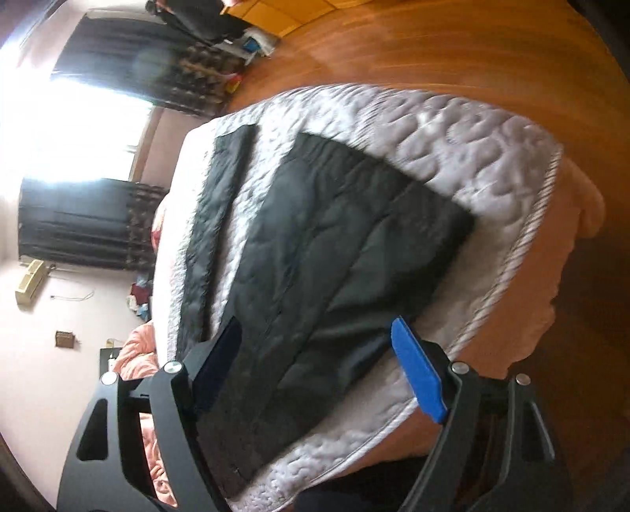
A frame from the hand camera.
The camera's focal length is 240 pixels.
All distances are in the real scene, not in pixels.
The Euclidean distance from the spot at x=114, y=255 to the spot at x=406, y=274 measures 3.74m.
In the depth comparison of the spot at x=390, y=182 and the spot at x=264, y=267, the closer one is the spot at x=390, y=182.
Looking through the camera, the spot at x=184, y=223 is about 0.71m away.
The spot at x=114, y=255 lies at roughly 2.52m from the camera.
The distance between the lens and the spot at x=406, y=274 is 0.16m.
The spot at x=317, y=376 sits 0.21m from the camera.
